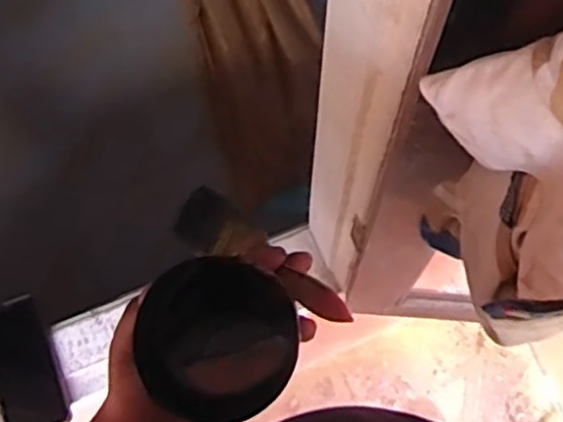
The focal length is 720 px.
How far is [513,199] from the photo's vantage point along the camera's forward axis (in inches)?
13.82

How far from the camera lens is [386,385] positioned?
1384 mm

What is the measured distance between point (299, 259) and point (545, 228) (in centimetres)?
21.2

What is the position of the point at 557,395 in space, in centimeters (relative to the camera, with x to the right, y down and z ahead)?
(53.1, 35.5, 135.9)

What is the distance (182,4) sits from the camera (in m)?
1.631

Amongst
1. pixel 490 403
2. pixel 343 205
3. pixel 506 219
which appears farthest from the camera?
pixel 490 403

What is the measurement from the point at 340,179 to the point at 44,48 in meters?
1.139

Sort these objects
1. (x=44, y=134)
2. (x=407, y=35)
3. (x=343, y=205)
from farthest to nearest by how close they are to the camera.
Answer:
(x=44, y=134) > (x=343, y=205) > (x=407, y=35)

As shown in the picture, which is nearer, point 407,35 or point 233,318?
point 233,318

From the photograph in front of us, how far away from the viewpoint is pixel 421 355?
1.397 metres

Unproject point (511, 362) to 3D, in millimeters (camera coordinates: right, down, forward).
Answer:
(449, 296, 1382)

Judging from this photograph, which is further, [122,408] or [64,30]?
[64,30]

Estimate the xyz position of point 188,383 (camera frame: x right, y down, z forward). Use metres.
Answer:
(-0.049, 0.091, 0.380)

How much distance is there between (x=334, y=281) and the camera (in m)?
0.912

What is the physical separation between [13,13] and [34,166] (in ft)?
1.346

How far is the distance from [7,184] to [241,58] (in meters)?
0.578

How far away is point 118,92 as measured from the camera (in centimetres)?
156.9

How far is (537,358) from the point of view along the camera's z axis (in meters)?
1.340

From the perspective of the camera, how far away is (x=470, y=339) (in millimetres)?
1405

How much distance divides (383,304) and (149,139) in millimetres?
871

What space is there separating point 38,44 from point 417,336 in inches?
40.79

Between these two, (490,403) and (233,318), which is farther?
(490,403)

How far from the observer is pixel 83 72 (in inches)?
62.19
